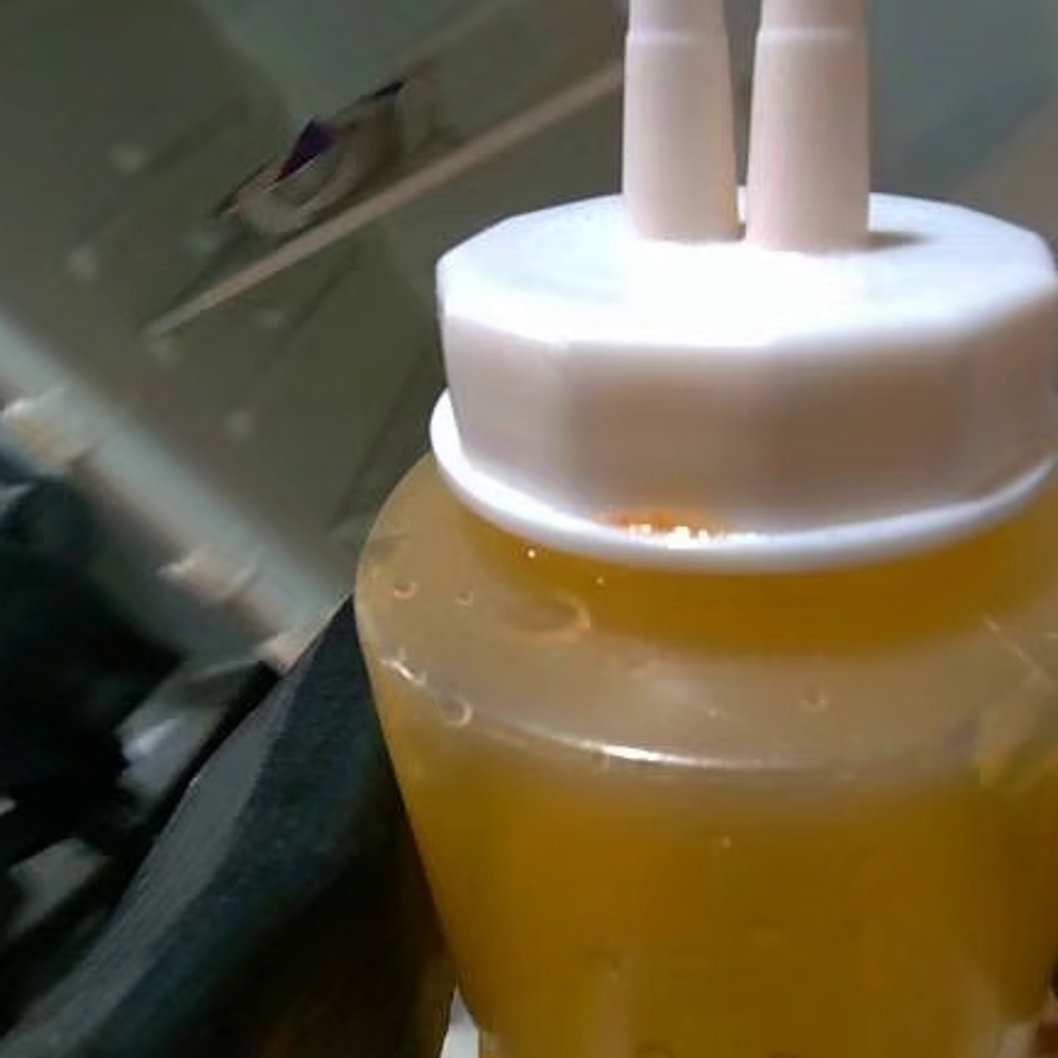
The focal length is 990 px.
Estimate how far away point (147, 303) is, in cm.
60.7
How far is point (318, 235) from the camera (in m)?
0.530
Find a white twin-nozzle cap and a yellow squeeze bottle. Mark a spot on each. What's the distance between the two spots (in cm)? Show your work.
White twin-nozzle cap: at (805, 383), depth ~ 5.3 cm
Yellow squeeze bottle: at (664, 522), depth ~ 5.6 cm
Difference across the image ~ 1.1 cm
Depth difference = 5.6 - 5.3 = 0.3 cm
Total distance = sqrt(difference across the image**2 + depth difference**2) = sqrt(1.1**2 + 0.3**2) = 1.1 cm
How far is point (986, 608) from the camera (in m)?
0.060
